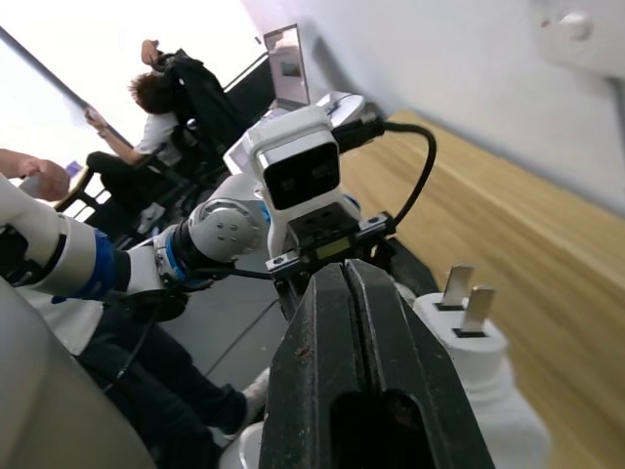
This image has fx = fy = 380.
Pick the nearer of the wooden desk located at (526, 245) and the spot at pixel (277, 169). the spot at pixel (277, 169)
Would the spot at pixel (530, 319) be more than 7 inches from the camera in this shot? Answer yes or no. yes
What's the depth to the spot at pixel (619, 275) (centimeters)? 31.4 centimeters
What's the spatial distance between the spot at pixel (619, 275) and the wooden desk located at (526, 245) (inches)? 3.1 inches
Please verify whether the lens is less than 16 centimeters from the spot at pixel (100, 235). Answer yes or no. no
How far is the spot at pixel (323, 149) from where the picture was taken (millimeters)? 194 millimeters
